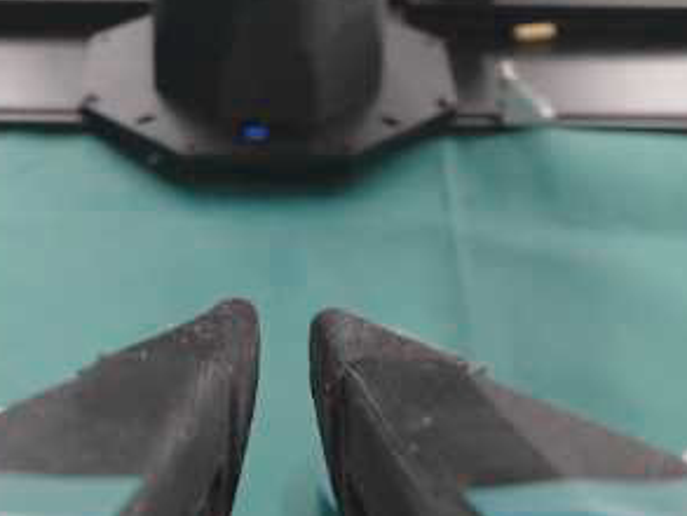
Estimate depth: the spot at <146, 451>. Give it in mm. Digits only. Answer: 110
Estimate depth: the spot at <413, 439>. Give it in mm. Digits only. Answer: 113
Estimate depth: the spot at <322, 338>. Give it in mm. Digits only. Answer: 156
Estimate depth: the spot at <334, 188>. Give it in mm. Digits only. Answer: 771
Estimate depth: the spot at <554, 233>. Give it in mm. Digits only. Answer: 743
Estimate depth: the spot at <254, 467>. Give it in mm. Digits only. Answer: 578
